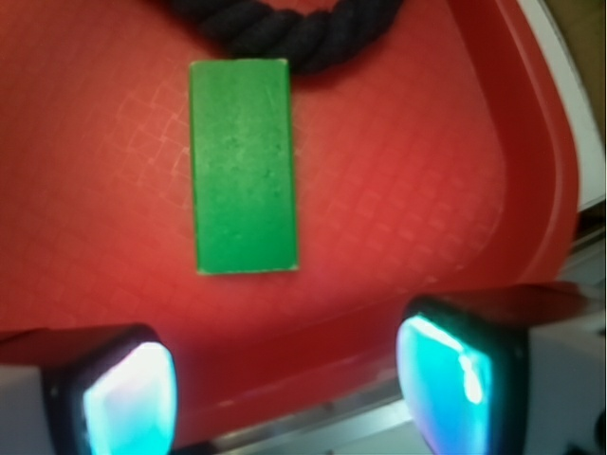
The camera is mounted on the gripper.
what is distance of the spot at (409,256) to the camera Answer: 12 cm
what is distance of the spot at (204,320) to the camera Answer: 11 cm
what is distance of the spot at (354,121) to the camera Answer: 12 cm
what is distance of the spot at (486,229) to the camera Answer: 12 cm
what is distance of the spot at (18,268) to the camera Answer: 11 cm
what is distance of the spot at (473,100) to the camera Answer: 12 cm
